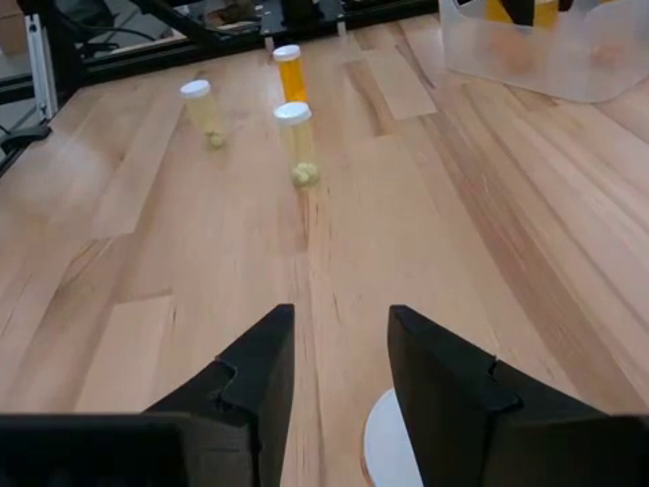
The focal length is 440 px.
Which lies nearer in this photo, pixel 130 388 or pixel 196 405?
pixel 196 405

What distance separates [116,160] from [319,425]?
1.206 ft

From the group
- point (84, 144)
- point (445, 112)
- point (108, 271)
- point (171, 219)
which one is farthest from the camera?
point (84, 144)

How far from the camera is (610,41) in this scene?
0.347 m

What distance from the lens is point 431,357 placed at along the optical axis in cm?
8.0

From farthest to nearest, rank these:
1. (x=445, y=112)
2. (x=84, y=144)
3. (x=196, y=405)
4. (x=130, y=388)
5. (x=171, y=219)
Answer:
(x=84, y=144) → (x=445, y=112) → (x=171, y=219) → (x=130, y=388) → (x=196, y=405)

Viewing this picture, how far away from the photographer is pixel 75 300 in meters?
0.295

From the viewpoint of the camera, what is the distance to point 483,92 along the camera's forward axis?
428 millimetres

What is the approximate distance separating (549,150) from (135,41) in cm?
68.6

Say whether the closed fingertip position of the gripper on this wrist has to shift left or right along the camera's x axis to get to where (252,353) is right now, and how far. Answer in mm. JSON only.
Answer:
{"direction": "left", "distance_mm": 19}

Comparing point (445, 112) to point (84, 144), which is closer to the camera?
point (445, 112)

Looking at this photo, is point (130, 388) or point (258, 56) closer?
point (130, 388)

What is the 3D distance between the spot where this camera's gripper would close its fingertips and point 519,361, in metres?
0.140

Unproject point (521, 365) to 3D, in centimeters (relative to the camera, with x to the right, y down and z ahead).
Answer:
(9.3, 5.8, 21.1)

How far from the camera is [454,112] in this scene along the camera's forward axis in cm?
40.7

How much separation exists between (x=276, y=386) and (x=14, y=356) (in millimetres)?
270

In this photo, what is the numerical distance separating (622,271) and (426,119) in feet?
0.717

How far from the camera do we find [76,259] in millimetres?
331

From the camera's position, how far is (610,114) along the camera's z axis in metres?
0.365

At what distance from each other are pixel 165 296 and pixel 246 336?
0.219m

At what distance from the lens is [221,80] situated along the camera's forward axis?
0.577 meters

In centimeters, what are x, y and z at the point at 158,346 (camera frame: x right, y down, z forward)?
(-9.7, 6.0, 25.2)

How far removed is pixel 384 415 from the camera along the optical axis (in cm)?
20.1

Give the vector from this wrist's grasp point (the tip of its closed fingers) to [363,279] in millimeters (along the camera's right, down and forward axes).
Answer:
(17, 3, 160)

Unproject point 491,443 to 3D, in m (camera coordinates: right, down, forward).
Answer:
(0.023, 0.028, 0.062)

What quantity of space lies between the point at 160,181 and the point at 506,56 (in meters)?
0.343

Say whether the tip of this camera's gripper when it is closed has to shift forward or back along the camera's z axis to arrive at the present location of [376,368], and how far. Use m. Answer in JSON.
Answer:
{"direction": "forward", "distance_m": 0.112}
